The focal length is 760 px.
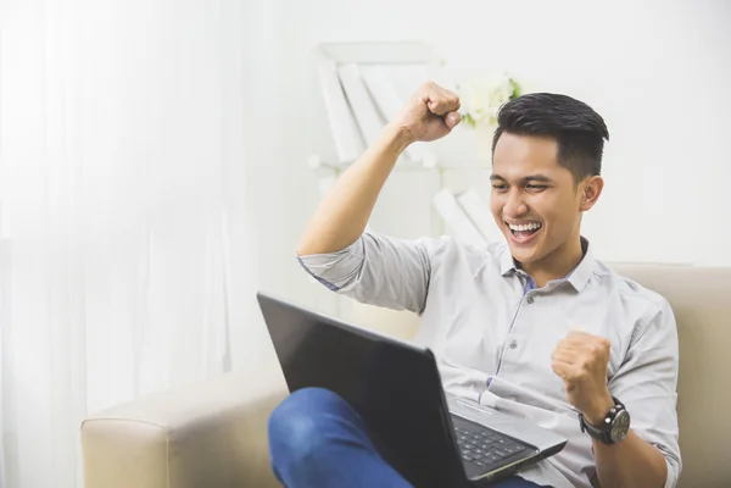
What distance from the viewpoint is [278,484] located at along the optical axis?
124cm

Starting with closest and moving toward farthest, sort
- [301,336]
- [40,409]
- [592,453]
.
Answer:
[301,336] < [592,453] < [40,409]

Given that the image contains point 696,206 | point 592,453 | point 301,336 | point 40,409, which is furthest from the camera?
point 696,206

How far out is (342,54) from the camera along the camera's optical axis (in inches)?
81.3

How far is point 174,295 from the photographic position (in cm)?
166

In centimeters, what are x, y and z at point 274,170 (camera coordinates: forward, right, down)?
(214, -26, -21)

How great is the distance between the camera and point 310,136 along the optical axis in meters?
2.25

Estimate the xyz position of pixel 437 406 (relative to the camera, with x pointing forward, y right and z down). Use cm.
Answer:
(80, 8, 17)

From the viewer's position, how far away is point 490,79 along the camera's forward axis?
1.84m

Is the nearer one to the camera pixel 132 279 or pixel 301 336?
pixel 301 336

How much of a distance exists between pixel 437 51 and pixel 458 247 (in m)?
0.88

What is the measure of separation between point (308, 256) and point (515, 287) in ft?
1.20

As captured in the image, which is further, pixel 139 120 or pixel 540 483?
pixel 139 120

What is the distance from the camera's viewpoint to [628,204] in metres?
1.99

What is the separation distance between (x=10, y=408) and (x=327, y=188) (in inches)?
41.3

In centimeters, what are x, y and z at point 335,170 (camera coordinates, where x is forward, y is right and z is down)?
(223, -9, -22)

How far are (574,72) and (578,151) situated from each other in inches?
32.7

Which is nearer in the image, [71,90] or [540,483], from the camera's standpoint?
[540,483]

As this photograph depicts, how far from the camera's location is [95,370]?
1.48m

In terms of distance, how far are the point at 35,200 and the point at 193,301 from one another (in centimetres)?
48

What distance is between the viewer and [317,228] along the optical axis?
1.29 m

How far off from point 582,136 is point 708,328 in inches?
16.0

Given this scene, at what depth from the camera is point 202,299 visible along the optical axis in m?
1.76
